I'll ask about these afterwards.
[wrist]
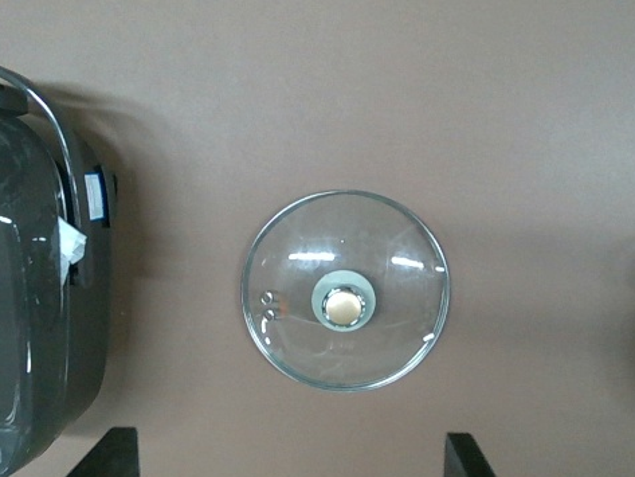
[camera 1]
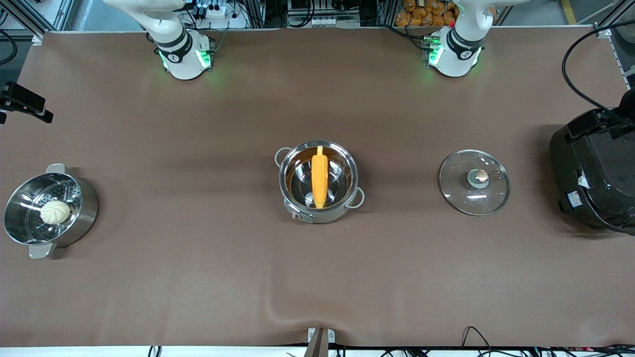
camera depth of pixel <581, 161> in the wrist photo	0.575 metres
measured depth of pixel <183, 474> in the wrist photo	0.640 metres
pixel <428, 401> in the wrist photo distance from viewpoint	0.617 metres
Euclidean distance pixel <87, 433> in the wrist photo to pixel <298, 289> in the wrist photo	0.324 metres
